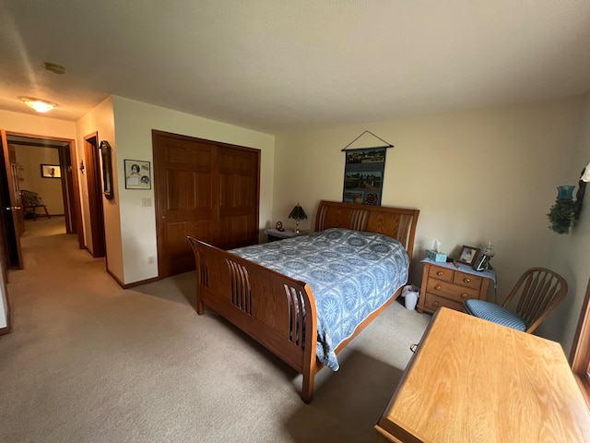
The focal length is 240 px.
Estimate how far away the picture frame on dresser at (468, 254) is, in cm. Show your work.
Endpoints: (471, 246), (465, 264)
Real size ≈ 21.7 cm
Size in pixels = √((471 - 465)² + (264 - 246)²) = 19 px
Distance = focal length · real size / size in pixels = 240 · 21.7 / 19 = 274.1 cm
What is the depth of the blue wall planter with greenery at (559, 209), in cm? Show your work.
Endpoints: (560, 185), (562, 234)
Real size ≈ 39.7 cm
Size in pixels = √((562 - 560)² + (234 - 185)²) = 49 px
Distance = focal length · real size / size in pixels = 240 · 39.7 / 49 = 194.4 cm
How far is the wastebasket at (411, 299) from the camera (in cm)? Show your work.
Endpoints: (410, 284), (410, 310)
Real size ≈ 31.3 cm
Size in pixels = 310 - 284 = 26 px
Distance = focal length · real size / size in pixels = 240 · 31.3 / 26 = 288.9 cm
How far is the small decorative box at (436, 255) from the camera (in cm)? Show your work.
Endpoints: (425, 252), (446, 260)
Real size ≈ 26.0 cm
Size in pixels = √((446 - 425)² + (260 - 252)²) = 22 px
Distance = focal length · real size / size in pixels = 240 · 26.0 / 22 = 283.6 cm
